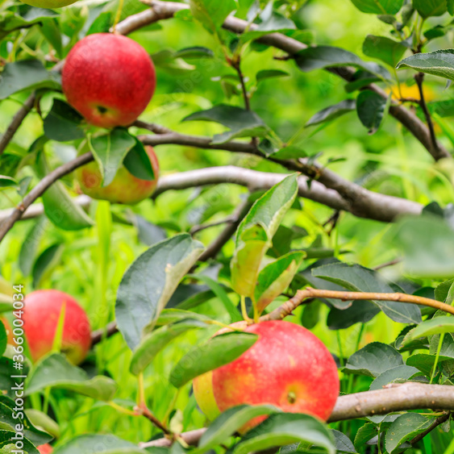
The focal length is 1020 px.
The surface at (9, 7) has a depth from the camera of 103.6 cm.
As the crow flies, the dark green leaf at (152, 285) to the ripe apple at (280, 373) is 10.0 cm.
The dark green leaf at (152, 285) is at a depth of 65.1 cm.
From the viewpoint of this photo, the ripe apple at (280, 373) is 61.5 cm away.
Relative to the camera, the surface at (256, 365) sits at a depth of 61.4 cm.
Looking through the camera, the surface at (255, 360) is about 61.6 cm away.
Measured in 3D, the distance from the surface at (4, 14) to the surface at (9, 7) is 2.3 cm.
